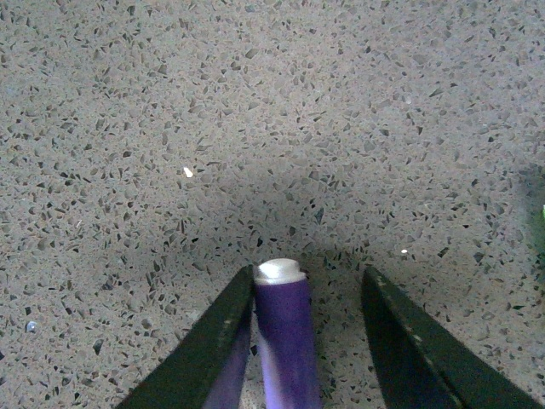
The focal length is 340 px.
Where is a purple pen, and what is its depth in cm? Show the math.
Pixel: (283, 291)
Edges: (259, 337), (313, 332)
Apparent size = sqrt((313 - 259)^2 + (337 - 332)^2) = 54 px
Actual size: about 1.5 cm
Distance from the camera = focal length * actual size / apparent size = 340 * 1.5 / 54 = 9.4 cm
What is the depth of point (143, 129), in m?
0.11
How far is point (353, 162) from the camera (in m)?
0.11
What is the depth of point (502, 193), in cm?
10.7
